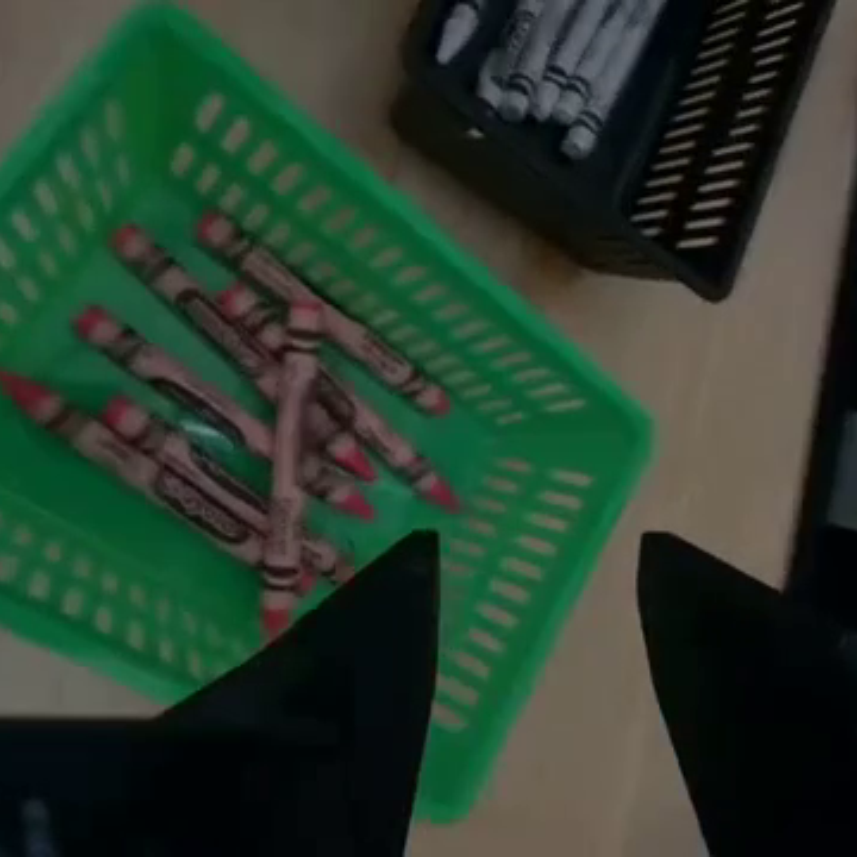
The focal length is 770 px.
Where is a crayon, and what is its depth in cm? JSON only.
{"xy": [227, 241], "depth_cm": 20.0}
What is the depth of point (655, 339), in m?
0.278
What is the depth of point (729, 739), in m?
0.077
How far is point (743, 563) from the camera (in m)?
0.301
